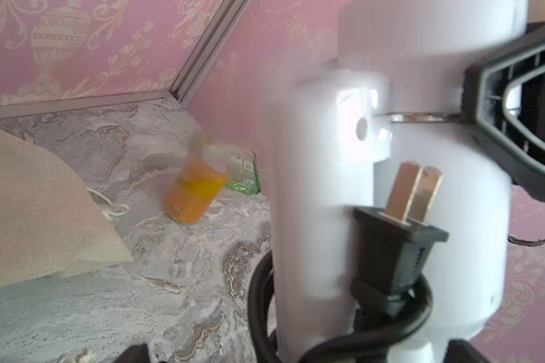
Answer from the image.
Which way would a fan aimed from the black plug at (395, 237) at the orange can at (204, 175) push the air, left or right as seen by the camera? left
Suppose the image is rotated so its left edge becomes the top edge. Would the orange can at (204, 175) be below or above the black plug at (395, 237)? above
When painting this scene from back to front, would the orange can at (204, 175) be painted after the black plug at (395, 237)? no
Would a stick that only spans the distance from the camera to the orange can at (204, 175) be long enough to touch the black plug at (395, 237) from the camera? yes
